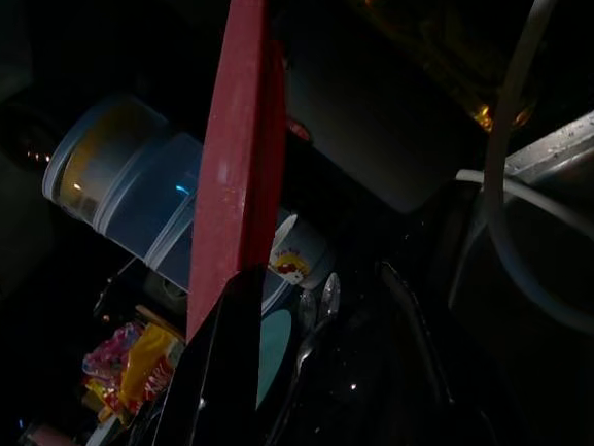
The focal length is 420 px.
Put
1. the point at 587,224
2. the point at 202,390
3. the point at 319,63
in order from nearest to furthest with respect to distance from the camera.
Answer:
the point at 202,390
the point at 587,224
the point at 319,63

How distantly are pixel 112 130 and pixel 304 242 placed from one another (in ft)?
1.040

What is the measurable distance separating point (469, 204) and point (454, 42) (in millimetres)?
157

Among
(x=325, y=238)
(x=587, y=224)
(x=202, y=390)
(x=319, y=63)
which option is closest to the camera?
(x=202, y=390)

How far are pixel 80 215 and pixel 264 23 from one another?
22.84 inches

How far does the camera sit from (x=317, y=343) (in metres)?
0.454

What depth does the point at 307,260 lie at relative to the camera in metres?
0.568

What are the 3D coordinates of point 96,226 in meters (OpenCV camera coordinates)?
(-0.301, 0.004, 0.620)

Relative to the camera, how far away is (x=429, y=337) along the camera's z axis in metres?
0.080

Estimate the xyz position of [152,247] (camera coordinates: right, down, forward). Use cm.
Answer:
(-22.4, 3.8, 64.7)

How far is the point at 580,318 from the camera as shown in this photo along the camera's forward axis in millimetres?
264

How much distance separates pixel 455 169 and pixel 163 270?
45.9 cm

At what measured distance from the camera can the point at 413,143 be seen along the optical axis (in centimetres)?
43.7

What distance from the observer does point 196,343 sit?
3.26 inches

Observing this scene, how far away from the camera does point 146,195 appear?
620 millimetres

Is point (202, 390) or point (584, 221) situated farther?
point (584, 221)

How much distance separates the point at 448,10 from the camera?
1.310ft

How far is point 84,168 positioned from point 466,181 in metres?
0.507

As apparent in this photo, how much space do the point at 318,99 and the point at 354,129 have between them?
4.8 centimetres

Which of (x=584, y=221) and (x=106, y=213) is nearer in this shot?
(x=584, y=221)

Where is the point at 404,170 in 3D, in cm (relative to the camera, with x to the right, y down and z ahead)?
(11.4, -5.7, 44.5)

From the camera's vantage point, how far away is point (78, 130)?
57.6 centimetres

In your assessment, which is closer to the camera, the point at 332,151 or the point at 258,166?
the point at 258,166
